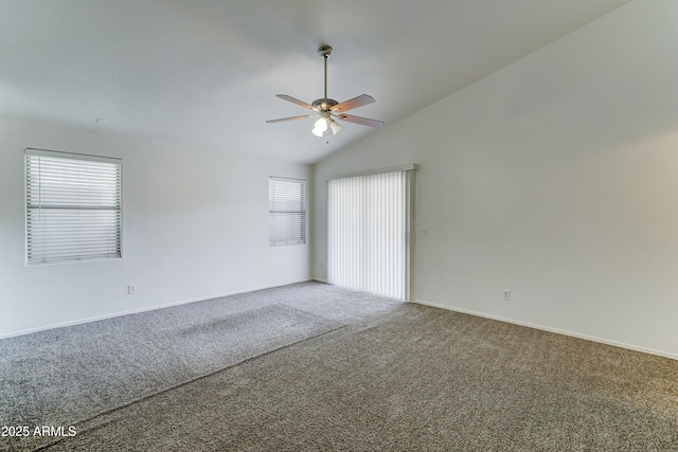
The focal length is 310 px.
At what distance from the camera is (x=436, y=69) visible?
12.4ft

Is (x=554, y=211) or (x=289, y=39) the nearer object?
(x=289, y=39)

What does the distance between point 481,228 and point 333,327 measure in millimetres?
2417

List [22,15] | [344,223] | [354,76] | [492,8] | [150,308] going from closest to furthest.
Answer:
[22,15] < [492,8] < [354,76] < [150,308] < [344,223]

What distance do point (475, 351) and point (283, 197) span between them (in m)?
4.45

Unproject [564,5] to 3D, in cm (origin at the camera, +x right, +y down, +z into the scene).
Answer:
(220, -216, 305)

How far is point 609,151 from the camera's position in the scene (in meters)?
3.34

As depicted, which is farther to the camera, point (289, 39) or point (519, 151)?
point (519, 151)

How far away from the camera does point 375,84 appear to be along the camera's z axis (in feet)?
12.8

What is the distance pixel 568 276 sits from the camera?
3.63m

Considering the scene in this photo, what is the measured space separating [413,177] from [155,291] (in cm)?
432

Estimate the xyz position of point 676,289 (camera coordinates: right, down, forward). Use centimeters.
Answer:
(330, 62, 304)

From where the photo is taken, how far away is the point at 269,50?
120 inches

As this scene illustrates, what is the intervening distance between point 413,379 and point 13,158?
495 cm

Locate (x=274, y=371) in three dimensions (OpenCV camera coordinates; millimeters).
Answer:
(-572, 1295, 2779)

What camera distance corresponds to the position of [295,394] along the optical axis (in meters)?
2.40

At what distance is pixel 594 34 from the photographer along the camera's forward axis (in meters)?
3.39

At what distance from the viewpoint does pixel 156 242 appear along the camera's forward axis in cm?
464

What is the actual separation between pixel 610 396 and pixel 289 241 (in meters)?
5.23

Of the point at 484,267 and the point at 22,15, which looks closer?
the point at 22,15

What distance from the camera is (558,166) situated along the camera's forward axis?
144 inches

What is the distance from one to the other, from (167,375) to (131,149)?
128 inches

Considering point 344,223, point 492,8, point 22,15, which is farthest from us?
point 344,223
